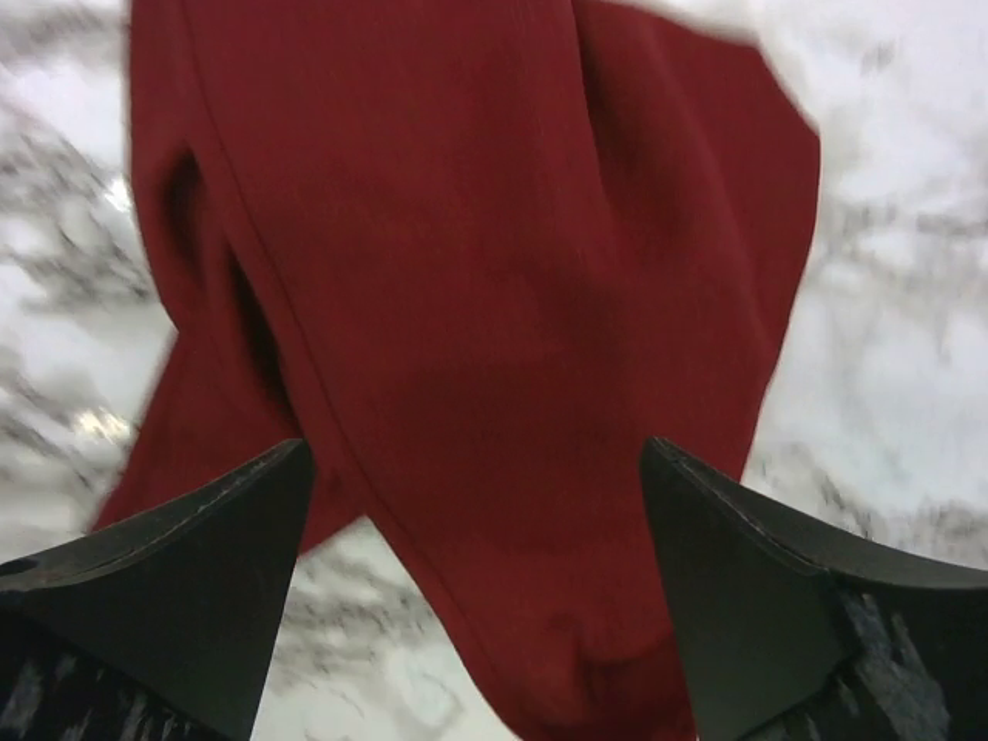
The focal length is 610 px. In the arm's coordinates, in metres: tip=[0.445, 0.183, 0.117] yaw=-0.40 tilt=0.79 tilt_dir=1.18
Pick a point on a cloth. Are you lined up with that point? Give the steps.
Cloth: pixel (474, 246)
Going straight down, the gripper lands at: (481, 416)
Error right in the picture ≈ -0.002 m
Error up in the picture ≈ 0.057 m
Picture right, in the arm's axes = (cos(yaw), sin(yaw)) = (cos(-0.40), sin(-0.40)) = (0.921, -0.389)
Picture up, in the arm's axes = (-sin(yaw), cos(yaw)) = (0.389, 0.921)
Move = error right × picture right + error up × picture up = -0.002 × (0.921, -0.389) + 0.057 × (0.389, 0.921) = (0.020, 0.053) m
Target = tip + move = (0.445, 0.183) + (0.020, 0.053) = (0.465, 0.236) m
Distance to move = √(0.020² + 0.053²) = 0.057 m
Lined up (within 0.02 m)? 0.057 ≥ 0.02, so no
